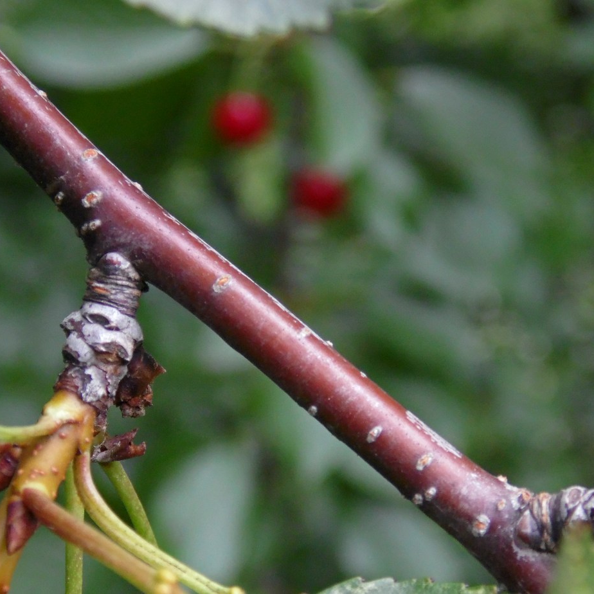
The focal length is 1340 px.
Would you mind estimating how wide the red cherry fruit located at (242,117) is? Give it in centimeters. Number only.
1.8
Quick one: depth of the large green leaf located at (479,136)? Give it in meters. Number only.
0.384
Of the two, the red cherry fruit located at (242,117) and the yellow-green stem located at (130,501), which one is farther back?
red cherry fruit
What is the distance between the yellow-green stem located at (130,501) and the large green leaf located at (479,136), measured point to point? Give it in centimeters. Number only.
21.2
